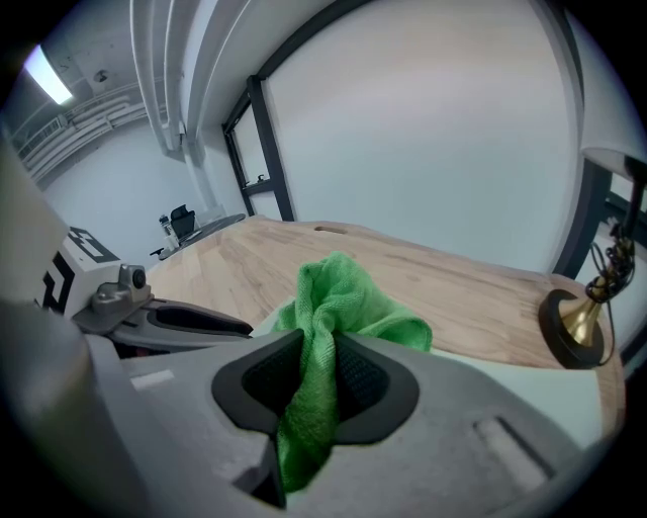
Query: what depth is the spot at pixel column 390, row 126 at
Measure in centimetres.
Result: It's about 47.3 cm away.
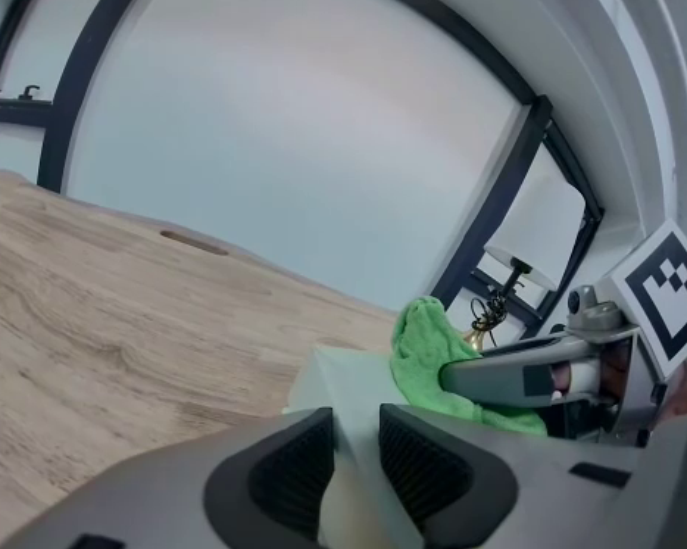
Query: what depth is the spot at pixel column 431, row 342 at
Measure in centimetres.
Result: It's about 15.2 cm away.
